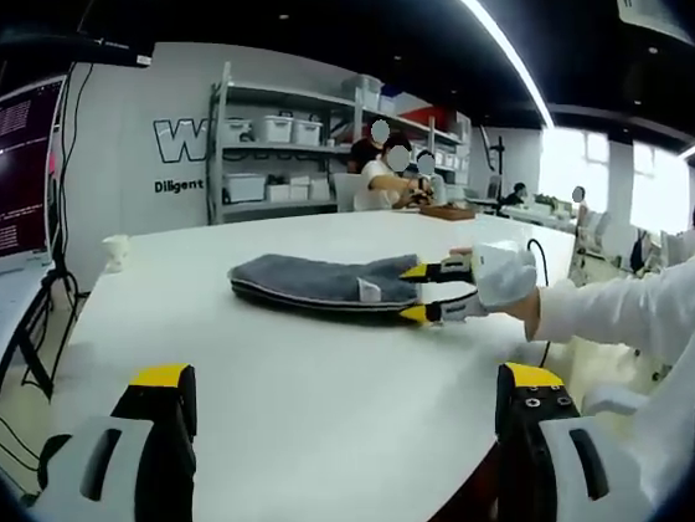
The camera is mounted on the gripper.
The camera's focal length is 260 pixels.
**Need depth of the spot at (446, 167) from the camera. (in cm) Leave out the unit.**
417.8

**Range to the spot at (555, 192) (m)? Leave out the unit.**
4.198

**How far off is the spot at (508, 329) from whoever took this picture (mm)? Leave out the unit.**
354

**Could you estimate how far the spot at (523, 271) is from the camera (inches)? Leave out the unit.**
8.9

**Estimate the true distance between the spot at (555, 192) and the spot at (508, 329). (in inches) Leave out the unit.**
233.3

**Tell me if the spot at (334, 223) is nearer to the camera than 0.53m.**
No.

